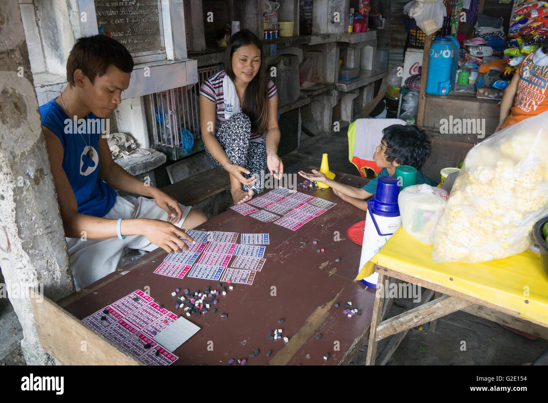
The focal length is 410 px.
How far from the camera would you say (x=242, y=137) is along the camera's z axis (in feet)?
10.00

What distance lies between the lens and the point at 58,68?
2.84m

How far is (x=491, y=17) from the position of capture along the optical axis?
5.22 meters

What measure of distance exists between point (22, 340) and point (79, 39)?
136 cm

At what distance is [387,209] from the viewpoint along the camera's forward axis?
1530 millimetres

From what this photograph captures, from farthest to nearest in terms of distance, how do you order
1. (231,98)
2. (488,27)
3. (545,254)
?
(488,27) → (231,98) → (545,254)

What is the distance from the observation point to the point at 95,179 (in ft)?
7.16

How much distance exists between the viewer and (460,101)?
156 inches

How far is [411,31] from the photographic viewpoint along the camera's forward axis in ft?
19.5

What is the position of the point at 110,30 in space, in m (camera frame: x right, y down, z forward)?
(-1.15, -1.21, 2.87)

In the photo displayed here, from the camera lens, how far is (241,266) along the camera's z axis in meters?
1.74

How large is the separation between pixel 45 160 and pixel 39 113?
166 millimetres

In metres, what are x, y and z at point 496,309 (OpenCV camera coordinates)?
(0.64, 0.31, 1.18)

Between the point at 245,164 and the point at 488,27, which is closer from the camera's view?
the point at 245,164

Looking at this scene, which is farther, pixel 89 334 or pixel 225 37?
pixel 225 37

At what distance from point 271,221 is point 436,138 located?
2695 mm

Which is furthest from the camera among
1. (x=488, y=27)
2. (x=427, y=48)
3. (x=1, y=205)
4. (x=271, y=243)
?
(x=488, y=27)

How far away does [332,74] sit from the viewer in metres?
6.29

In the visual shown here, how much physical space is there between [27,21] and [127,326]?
2476 mm

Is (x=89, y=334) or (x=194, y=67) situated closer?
(x=89, y=334)

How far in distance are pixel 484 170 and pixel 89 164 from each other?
185cm

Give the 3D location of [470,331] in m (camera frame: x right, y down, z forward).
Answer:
(1.24, 0.81, 2.56)

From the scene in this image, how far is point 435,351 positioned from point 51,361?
202 centimetres
